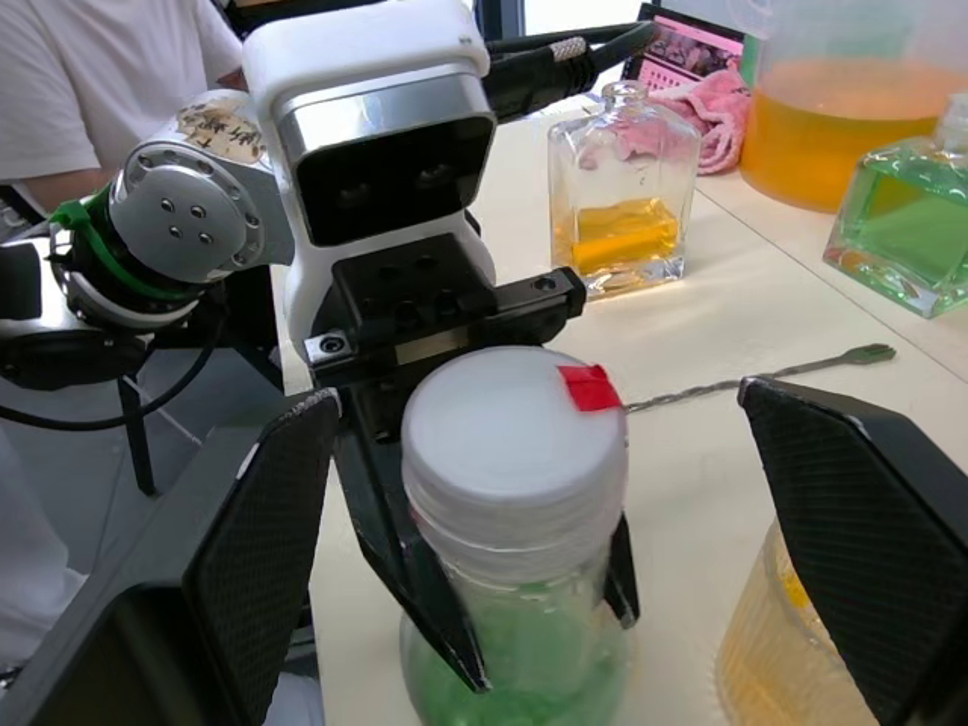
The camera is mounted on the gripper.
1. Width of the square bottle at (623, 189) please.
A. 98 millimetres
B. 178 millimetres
A. 98 millimetres
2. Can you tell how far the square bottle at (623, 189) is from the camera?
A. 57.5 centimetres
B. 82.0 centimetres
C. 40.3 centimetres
C. 40.3 centimetres
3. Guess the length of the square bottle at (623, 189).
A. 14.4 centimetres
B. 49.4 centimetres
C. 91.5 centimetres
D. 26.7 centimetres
A. 14.4 centimetres
